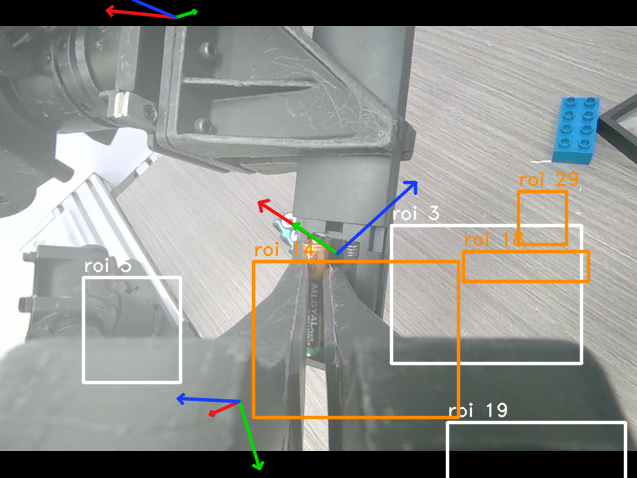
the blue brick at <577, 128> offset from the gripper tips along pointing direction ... 22.6 cm
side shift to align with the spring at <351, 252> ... right by 1.3 cm
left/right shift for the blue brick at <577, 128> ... right by 23.6 cm
